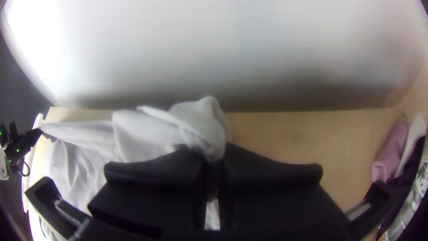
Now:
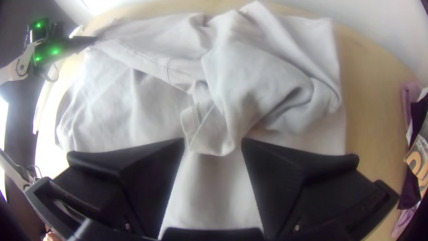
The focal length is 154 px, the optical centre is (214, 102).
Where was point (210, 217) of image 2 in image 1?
out of view
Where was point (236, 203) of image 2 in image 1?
out of view
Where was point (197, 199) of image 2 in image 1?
out of view
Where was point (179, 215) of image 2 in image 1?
out of view
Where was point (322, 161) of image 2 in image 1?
on the gripper
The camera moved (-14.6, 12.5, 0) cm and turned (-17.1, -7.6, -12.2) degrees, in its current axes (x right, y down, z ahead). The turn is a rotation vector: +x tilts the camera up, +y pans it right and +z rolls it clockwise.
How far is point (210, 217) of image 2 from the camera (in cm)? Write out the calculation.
Same point in image 1: out of view, so can't triangulate
Depth ≈ 13.5 cm
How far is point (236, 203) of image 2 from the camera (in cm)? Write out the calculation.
Same point in image 1: out of view, so can't triangulate
Depth ≈ 13.6 cm
